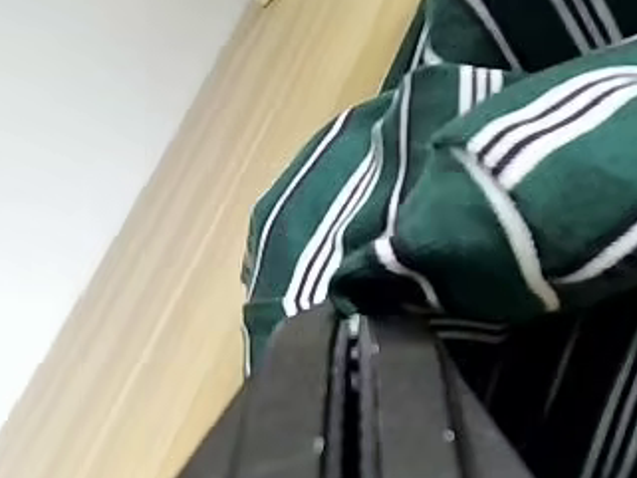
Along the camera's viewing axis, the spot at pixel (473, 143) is 3.0in out.
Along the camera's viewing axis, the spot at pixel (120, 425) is 13.0in out.
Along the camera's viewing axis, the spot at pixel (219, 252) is 13.7in out.
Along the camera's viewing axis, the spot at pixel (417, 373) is 2.6in out.
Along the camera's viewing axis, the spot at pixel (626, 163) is 2.6in out.
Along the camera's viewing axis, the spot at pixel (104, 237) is 27.0in out.
